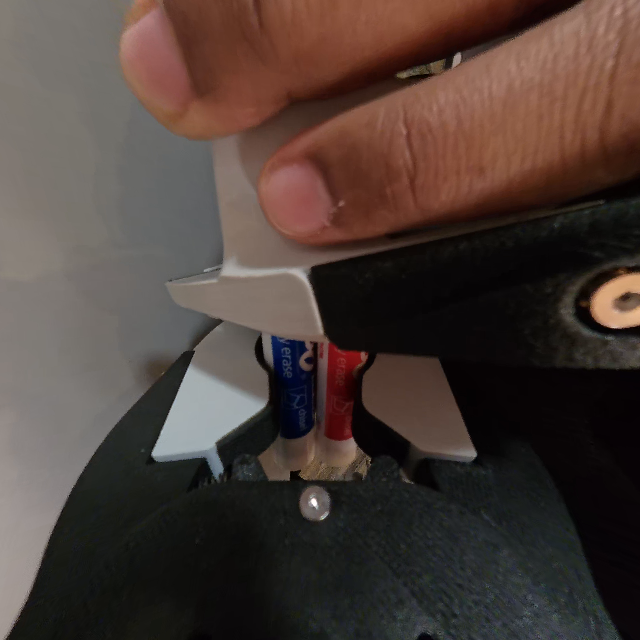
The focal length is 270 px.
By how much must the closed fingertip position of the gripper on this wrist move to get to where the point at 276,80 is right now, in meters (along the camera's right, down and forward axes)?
(-0.004, -0.024, -0.108)

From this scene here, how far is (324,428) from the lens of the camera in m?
0.10

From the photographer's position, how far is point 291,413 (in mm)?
91

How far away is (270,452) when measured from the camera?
21.0 centimetres

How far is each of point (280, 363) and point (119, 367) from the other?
0.08 m

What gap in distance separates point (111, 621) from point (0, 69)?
12.8cm

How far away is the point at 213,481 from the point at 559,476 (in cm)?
15.5

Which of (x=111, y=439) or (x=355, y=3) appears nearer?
(x=355, y=3)

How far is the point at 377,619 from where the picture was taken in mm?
38

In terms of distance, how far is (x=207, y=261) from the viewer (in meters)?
0.13

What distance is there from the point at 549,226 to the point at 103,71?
0.13 m

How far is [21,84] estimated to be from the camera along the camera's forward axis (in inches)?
2.95

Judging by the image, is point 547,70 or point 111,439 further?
point 111,439

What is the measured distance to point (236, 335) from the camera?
100 mm

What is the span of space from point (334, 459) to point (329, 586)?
64 millimetres

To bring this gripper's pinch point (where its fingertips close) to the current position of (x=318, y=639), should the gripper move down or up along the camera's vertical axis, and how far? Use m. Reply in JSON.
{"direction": "down", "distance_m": 0.052}

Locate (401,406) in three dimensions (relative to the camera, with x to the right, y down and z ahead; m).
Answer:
(0.022, 0.024, 0.073)

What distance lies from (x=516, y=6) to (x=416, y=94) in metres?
0.01

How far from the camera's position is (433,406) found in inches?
2.89

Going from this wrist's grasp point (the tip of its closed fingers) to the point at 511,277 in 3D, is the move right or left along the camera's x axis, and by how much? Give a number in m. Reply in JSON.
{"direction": "right", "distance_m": 0.026}

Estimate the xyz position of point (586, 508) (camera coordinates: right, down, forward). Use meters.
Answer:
(0.116, 0.082, 0.116)

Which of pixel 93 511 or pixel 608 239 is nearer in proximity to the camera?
pixel 608 239

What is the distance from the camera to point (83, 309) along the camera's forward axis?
0.321ft

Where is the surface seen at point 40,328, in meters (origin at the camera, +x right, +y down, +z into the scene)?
(-0.094, 0.003, 0.090)

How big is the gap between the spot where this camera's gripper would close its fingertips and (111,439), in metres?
0.10
